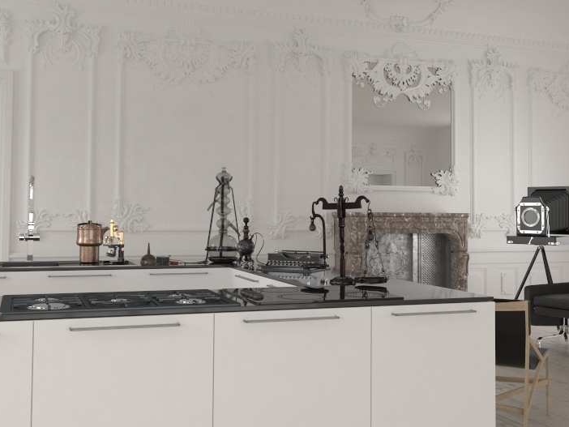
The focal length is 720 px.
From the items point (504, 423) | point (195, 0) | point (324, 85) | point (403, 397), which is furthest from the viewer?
point (324, 85)

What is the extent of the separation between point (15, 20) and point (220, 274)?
13.0 feet

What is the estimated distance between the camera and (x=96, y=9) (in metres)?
7.26

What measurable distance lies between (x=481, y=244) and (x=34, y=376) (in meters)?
7.27

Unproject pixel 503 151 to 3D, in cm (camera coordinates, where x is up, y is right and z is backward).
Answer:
(79, 276, -900)

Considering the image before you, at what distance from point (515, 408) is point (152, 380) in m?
2.21

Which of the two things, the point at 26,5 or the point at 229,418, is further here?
the point at 26,5

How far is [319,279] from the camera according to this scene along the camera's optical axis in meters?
3.75

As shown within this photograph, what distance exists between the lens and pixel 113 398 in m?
2.48

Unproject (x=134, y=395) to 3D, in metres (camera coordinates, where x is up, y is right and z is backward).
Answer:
(-0.63, -0.52, -2.51)

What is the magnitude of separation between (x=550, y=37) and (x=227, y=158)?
4.63 metres

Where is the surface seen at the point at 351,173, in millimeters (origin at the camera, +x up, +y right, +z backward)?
(459, 770, -8240)

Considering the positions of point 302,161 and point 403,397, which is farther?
point 302,161

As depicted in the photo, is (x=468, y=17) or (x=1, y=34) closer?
(x=1, y=34)

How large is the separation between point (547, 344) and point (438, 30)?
13.0 ft

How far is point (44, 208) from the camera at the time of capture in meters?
7.11

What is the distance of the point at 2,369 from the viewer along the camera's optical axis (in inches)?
92.9

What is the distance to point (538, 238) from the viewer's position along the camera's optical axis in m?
7.05

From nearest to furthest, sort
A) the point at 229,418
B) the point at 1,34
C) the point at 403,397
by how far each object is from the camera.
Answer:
the point at 229,418, the point at 403,397, the point at 1,34

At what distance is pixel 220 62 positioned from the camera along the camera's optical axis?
304 inches

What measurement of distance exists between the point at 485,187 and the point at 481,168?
0.25m

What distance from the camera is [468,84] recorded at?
8.82 metres

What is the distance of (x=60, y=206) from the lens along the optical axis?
717 cm
